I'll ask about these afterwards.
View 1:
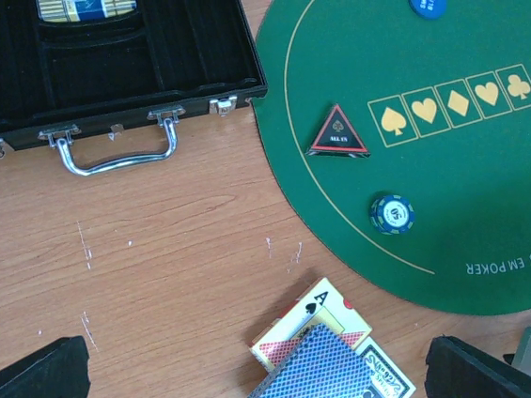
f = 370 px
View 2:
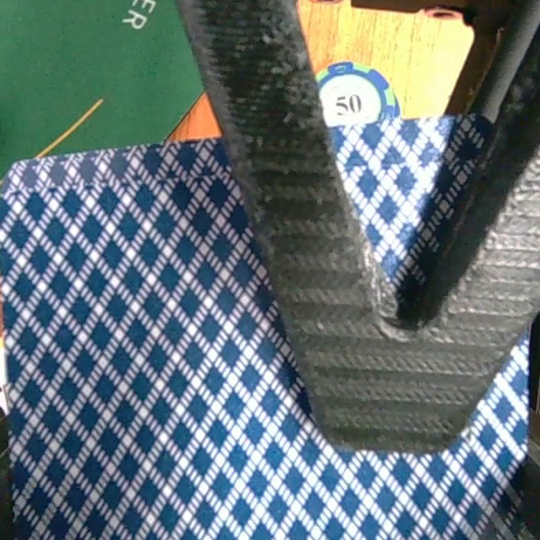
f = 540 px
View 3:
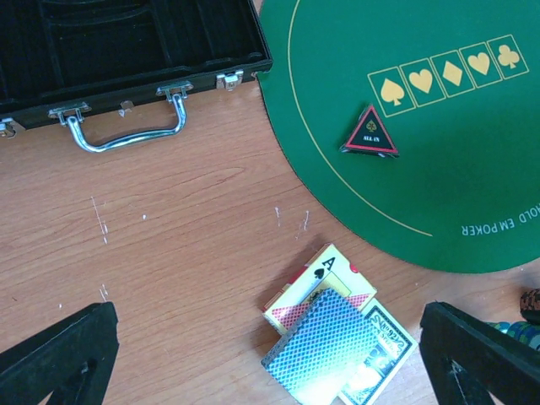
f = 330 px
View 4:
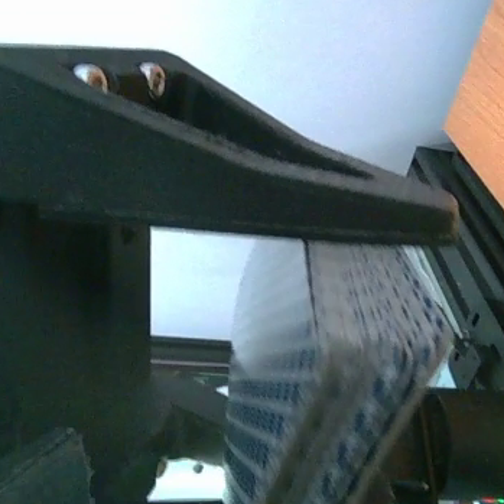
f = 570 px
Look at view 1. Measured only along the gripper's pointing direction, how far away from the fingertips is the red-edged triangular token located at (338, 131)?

31.6 cm or so.

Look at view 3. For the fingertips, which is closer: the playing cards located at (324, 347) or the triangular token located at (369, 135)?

The playing cards is the nearer one.

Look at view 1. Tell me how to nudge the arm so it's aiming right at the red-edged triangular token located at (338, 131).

The offset is 8.4 cm to the right and 0.1 cm up.

